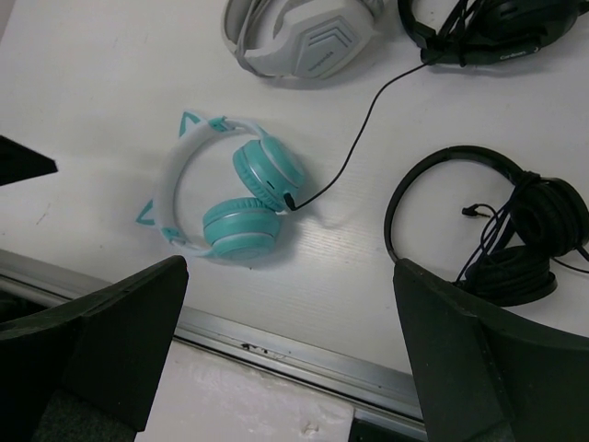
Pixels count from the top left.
### please estimate depth for pixel (351, 241)
Measure in millimetres. Tell me briefly.
Around 406 mm.

### please estimate depth for pixel (467, 62)
Measure in millimetres. Tell me briefly.
Around 383 mm.

### please estimate depth for pixel (352, 29)
Measure in millimetres. Tell me briefly.
Around 380 mm.

### please estimate depth for pixel (546, 250)
Measure in millimetres. Tell me briefly.
Around 307 mm.

### please estimate depth for pixel (261, 56)
Measure in millimetres. Tell me briefly.
Around 416 mm.

